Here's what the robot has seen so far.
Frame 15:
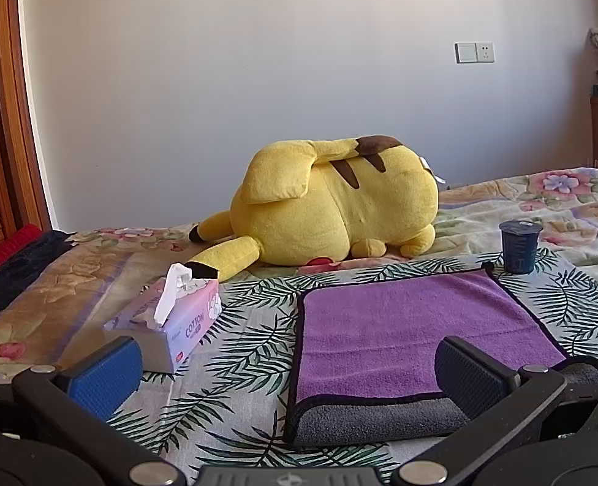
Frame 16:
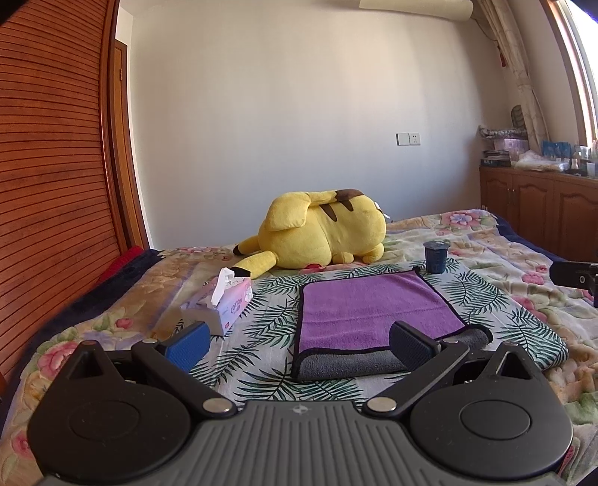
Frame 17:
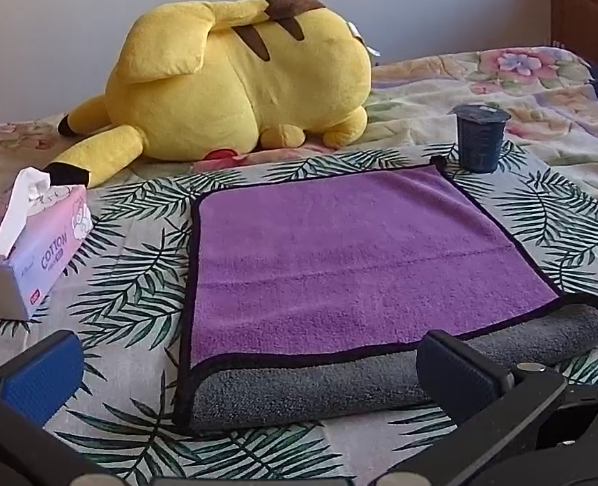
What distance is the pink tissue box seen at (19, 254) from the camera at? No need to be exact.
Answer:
Close to 1 ft.
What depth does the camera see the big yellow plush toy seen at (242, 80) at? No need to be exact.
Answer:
About 2 ft.
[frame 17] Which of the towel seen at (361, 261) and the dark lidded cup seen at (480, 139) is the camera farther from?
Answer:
The dark lidded cup is the farther one.
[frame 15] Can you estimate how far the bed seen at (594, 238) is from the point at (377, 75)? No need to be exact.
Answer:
Around 4 ft.
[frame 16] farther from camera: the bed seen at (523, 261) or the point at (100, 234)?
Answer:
It would be the point at (100, 234).
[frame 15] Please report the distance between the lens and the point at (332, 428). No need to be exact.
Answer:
Approximately 1 ft.
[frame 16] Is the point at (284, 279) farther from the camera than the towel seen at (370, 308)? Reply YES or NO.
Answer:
YES
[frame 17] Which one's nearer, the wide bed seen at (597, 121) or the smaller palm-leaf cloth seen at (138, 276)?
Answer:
The smaller palm-leaf cloth is nearer the lens.
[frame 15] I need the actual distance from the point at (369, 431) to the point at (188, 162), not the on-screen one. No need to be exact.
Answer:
Approximately 5 ft.
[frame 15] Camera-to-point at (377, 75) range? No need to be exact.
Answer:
Maybe 5 ft.
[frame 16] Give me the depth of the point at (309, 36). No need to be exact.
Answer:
Its depth is about 5 ft.
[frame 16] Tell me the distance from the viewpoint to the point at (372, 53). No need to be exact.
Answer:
Roughly 5 ft from the viewpoint.
